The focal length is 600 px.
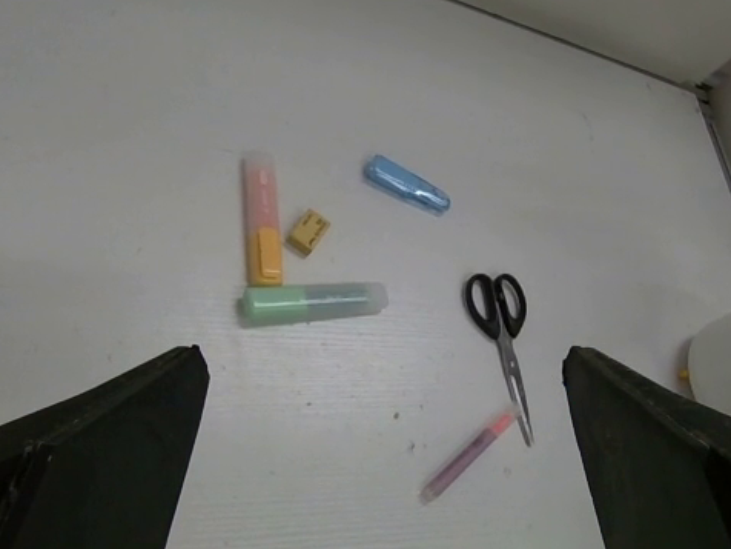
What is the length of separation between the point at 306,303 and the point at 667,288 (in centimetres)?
44.3

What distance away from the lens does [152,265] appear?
432mm

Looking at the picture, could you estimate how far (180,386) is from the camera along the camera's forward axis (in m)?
0.136

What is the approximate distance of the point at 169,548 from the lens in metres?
0.363

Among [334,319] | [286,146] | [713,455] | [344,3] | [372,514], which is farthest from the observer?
[344,3]

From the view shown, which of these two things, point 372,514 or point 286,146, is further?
point 286,146

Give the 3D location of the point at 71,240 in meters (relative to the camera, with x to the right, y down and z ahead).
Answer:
(-0.197, -0.022, 0.416)

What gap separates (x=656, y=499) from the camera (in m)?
0.092

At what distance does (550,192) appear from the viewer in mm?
645

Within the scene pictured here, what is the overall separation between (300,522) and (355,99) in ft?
1.244

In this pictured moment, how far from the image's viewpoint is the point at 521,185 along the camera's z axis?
630 mm

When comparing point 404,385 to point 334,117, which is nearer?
point 404,385

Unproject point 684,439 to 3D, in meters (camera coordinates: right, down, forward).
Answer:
(0.046, 0.024, 0.083)

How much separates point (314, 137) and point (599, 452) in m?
0.457

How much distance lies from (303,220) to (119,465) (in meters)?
0.384

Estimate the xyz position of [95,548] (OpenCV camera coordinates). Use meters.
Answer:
(-0.044, 0.045, 0.100)

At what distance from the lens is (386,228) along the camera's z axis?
1.742ft

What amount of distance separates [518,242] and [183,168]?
1.046 feet

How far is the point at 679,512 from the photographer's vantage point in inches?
3.29

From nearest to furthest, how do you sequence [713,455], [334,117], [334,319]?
1. [713,455]
2. [334,319]
3. [334,117]

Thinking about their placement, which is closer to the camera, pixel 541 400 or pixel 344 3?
pixel 541 400

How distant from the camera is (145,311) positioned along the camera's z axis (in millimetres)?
417
